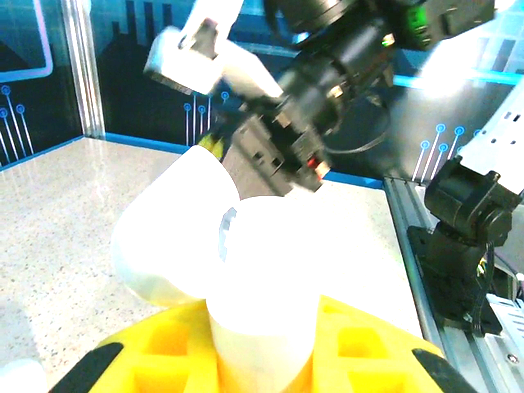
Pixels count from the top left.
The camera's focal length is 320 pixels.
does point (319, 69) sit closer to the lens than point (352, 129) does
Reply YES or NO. YES
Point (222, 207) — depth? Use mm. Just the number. 83
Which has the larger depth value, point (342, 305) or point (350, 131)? point (350, 131)
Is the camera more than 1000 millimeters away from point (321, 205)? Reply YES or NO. NO
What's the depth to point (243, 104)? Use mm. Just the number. 216
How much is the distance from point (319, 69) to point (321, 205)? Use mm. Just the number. 376
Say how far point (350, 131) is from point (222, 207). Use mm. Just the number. 653
